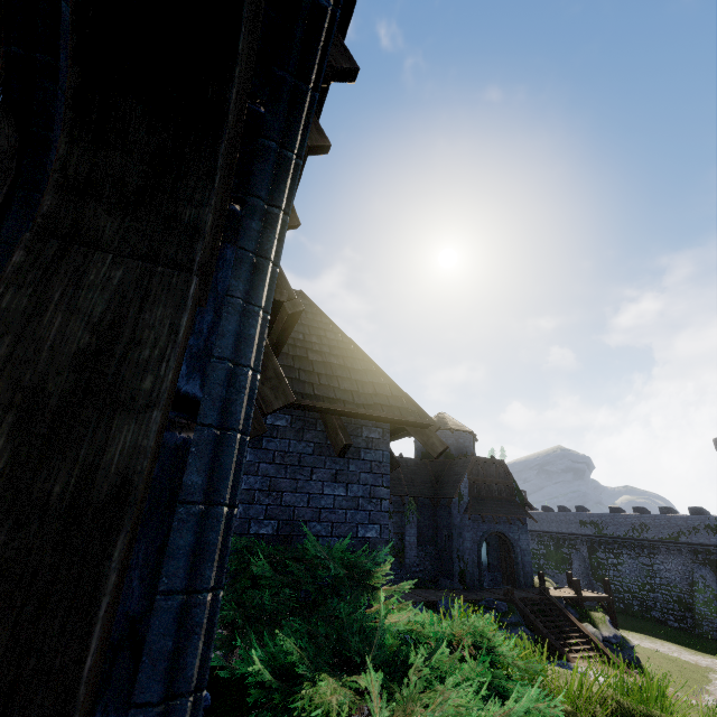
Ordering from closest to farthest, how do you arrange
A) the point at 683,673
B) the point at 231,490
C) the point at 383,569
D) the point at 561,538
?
1. the point at 231,490
2. the point at 383,569
3. the point at 683,673
4. the point at 561,538

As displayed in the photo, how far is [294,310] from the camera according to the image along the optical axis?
8.75 ft

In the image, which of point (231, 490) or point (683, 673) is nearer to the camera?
point (231, 490)

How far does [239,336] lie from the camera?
1.04 m

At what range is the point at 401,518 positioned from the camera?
90.2 feet

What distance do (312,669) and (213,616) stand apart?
1.73 metres

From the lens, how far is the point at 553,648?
19.3 m

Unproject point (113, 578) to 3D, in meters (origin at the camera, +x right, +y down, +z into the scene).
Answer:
(-0.44, 0.40, 0.65)

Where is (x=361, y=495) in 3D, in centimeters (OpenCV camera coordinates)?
(4, 215, 561)

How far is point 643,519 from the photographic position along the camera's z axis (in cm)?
3994

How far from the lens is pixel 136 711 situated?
0.69 metres

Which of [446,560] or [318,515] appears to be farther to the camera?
[446,560]

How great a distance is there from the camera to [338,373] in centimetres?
613

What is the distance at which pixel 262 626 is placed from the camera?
9.69ft

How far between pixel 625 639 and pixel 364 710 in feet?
107

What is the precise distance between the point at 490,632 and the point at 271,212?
4936 mm

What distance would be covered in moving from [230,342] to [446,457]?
32.9 m

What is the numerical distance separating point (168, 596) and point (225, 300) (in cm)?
73

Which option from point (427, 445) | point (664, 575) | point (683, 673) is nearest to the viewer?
point (427, 445)

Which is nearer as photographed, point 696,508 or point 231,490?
point 231,490

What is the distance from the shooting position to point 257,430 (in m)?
4.40

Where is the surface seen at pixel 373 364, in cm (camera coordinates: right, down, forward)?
(29, 12, 676)

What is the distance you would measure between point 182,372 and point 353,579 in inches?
144
